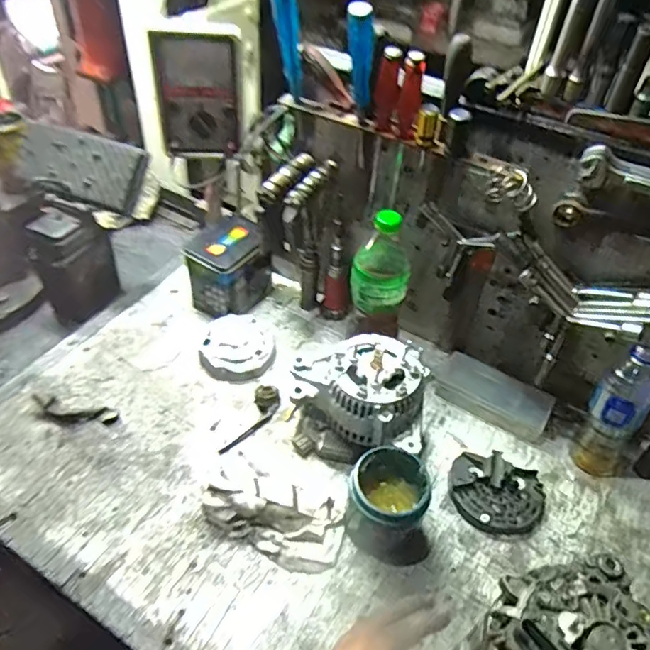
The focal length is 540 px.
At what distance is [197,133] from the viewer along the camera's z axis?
0.804 m

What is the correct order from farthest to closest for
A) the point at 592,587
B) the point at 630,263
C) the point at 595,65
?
the point at 630,263 > the point at 595,65 > the point at 592,587

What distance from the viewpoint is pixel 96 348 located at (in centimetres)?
84.6

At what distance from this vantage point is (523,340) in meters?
0.788

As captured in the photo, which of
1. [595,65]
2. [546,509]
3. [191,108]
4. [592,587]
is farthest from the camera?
[191,108]

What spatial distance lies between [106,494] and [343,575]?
0.311 meters

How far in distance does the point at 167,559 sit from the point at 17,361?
1.405 feet

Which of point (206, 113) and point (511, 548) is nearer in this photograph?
point (511, 548)

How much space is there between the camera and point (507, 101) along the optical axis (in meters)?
0.598

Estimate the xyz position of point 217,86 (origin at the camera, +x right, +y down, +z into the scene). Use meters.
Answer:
(-0.155, -0.344, 0.776)

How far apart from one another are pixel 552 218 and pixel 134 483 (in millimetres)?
613

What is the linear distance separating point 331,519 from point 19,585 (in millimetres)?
1121

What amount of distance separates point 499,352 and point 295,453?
1.140 ft

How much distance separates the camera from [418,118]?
0.614m

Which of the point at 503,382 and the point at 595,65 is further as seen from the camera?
the point at 503,382

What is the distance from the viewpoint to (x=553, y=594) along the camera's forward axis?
0.458 meters

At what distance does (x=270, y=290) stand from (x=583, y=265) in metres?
0.509

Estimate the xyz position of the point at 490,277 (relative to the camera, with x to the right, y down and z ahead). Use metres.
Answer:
(0.231, -0.066, 0.749)

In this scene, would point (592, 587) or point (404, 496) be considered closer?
point (592, 587)

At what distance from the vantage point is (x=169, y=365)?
32.66 inches

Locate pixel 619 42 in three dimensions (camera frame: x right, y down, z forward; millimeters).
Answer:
(282, -271, 515)

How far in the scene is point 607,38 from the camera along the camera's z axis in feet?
1.702

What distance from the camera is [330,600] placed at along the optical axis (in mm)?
604
